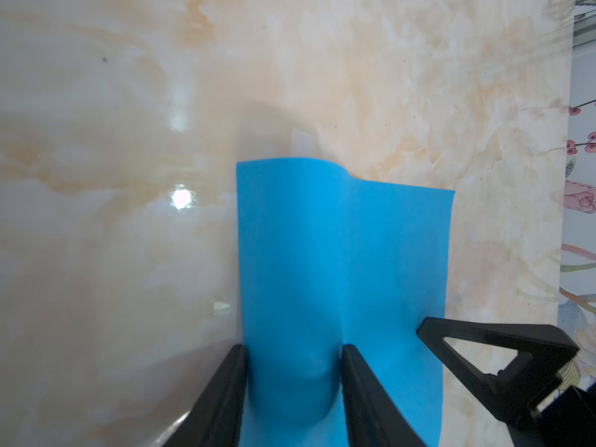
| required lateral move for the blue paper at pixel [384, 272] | right |
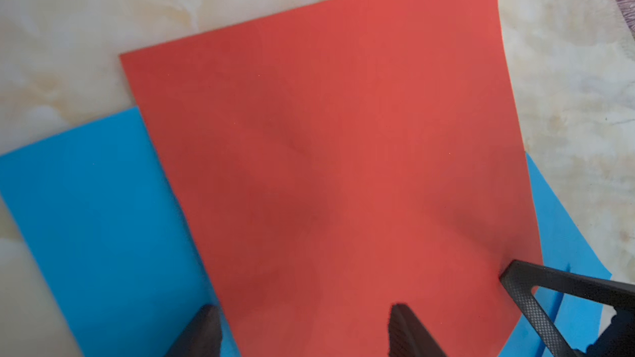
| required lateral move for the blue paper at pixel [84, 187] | left |
